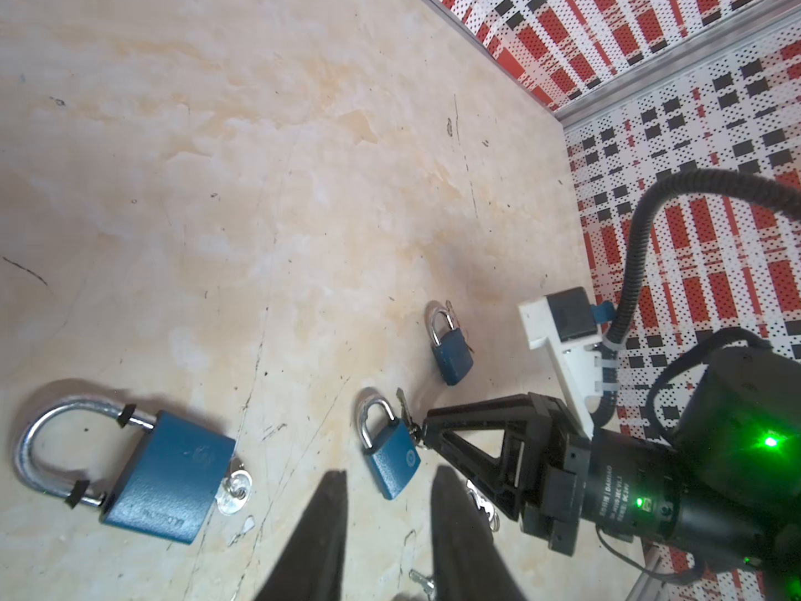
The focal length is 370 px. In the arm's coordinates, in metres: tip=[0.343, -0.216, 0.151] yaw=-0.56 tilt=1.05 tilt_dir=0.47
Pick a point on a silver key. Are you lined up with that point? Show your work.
Silver key: at (232, 487)
Where the gripper would land, going straight down: (212, 466)
Gap right in the image ≈ 0.017 m
Gap up in the image ≈ -0.010 m
Image right, in the arm's axes = (cos(yaw), sin(yaw)) = (cos(-0.56), sin(-0.56)) = (0.847, -0.531)
Image up, in the arm's axes = (-sin(yaw), cos(yaw)) = (0.531, 0.847)
Move = gap right · image right + gap up · image up = 0.017 · (0.847, -0.531) + (-0.010) · (0.531, 0.847) = (0.009, -0.017) m
Target = tip + move = (0.343, -0.216) + (0.009, -0.017) = (0.352, -0.233) m
Length of the move = √(0.009² + (-0.017)²) = 0.019 m
Lined up (within 0.02 m)? 0.019 < 0.02, so yes
